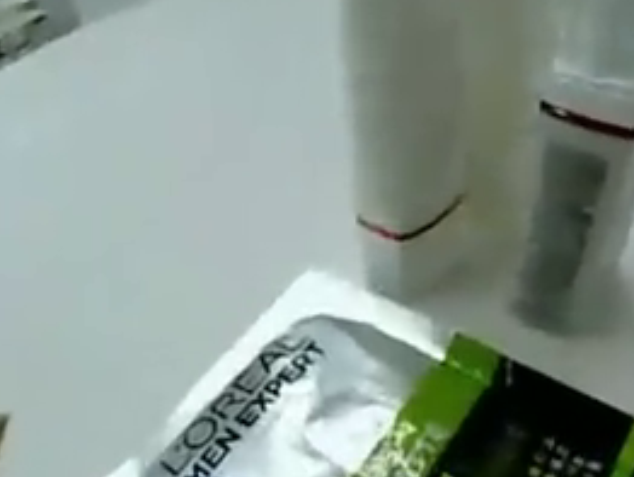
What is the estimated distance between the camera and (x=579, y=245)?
0.448 ft

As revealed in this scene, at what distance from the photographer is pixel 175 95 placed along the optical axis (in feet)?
1.313

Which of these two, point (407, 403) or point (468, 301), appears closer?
point (407, 403)

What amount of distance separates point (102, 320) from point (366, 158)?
12.9cm

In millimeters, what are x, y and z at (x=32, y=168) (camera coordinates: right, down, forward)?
(-221, -67, 353)

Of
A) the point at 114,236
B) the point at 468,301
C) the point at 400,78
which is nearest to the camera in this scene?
the point at 400,78

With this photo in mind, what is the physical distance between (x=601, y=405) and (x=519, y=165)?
0.097m

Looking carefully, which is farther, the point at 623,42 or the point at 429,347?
the point at 429,347

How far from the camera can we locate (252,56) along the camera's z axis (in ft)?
1.476

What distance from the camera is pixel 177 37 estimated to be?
579 mm

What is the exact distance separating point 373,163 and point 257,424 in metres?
0.086

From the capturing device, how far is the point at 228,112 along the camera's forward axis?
0.350 m

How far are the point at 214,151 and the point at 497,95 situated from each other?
186mm

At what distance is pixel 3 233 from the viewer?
285mm

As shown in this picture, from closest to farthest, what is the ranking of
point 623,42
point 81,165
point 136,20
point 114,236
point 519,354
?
point 623,42 < point 519,354 < point 114,236 < point 81,165 < point 136,20

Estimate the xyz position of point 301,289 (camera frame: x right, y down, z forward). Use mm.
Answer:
(-6, 19, 196)

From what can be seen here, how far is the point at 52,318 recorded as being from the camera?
0.690 feet

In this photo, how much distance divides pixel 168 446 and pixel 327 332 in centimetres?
6.6

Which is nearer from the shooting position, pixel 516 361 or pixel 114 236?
pixel 516 361

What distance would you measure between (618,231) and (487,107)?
59 mm

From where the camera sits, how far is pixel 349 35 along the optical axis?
12.8 centimetres

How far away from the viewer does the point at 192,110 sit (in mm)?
365

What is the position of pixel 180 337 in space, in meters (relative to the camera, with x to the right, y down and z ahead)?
(-0.052, 0.035, 0.187)
